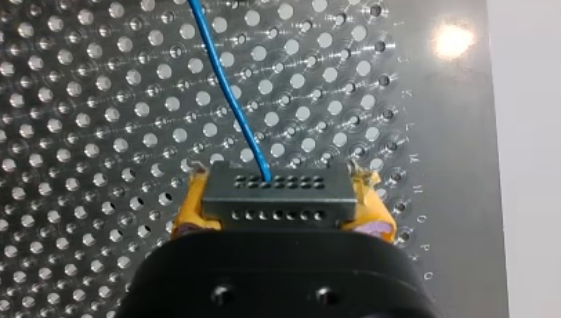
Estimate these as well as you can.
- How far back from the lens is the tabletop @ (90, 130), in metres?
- Approx. 0.283 m.
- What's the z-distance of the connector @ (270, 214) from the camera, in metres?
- Approx. 0.113 m.
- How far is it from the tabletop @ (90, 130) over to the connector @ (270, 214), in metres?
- Approx. 0.214 m.
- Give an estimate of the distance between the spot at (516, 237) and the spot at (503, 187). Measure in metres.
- Approx. 0.040 m.
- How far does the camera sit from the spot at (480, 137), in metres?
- Approx. 0.281 m.
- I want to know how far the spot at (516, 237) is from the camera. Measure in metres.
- Approx. 0.307 m.
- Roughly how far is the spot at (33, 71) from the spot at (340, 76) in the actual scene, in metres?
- Approx. 0.200 m.
